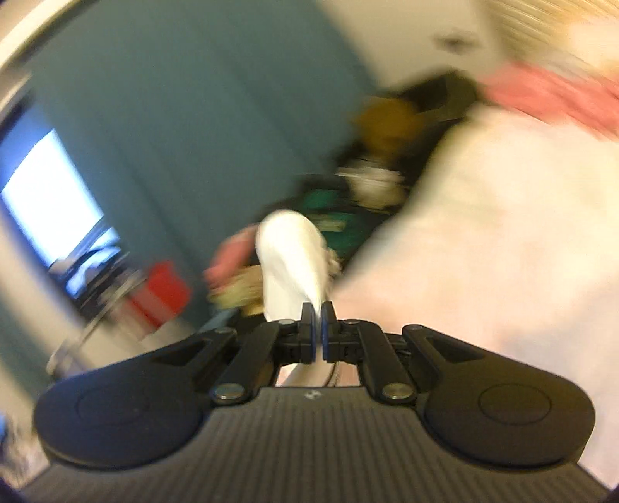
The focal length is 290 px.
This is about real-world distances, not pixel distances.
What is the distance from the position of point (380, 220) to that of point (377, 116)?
0.58 m

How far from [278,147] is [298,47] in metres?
0.62

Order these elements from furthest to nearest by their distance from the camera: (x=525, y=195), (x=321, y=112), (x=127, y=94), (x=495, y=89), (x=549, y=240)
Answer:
(x=321, y=112) > (x=127, y=94) > (x=495, y=89) > (x=525, y=195) > (x=549, y=240)

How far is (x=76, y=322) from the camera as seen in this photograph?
1.23 metres

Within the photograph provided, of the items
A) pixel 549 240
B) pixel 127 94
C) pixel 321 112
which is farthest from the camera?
pixel 321 112

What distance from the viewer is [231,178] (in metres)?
1.39

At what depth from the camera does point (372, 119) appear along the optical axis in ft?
4.18

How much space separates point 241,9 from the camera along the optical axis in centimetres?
117.3

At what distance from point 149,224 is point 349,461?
4.866 ft

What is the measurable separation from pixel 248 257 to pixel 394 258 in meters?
0.87

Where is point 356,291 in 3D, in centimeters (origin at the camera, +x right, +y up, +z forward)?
(6.6, -7.7, 46.0)

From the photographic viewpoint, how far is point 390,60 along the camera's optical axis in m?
1.40

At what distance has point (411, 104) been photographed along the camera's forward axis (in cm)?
127.2

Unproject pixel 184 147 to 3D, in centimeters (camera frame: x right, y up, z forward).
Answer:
(-64.9, 47.7, 126.9)

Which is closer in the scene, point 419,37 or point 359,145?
point 419,37

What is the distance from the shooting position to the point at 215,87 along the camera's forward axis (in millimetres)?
1250

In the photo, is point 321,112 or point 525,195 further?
point 321,112

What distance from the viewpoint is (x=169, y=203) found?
4.239ft

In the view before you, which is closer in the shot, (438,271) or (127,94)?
(438,271)

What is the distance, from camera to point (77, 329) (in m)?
1.24

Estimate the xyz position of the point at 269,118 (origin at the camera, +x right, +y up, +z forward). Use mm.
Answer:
(-237, 653, 1388)

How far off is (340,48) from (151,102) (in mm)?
1126

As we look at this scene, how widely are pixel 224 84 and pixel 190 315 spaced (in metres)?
1.22
